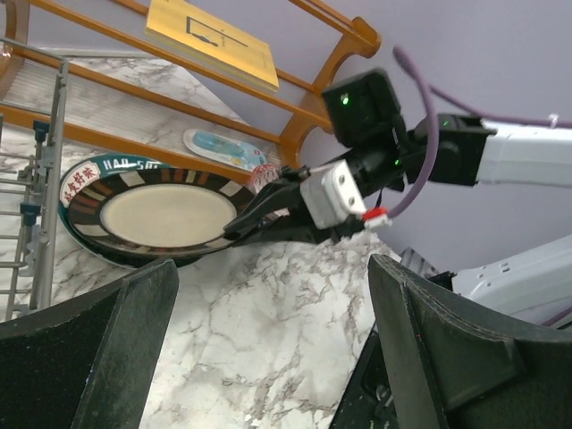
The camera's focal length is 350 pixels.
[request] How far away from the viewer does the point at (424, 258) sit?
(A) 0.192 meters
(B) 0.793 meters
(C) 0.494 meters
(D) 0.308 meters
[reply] B
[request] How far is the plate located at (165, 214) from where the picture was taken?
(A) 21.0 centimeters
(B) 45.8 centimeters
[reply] B
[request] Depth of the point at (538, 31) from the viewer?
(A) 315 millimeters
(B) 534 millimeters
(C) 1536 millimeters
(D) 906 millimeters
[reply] B
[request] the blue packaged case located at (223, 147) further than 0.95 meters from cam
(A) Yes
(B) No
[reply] B
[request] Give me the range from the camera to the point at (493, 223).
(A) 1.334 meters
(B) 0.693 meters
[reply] B
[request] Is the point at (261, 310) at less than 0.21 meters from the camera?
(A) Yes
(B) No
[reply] B
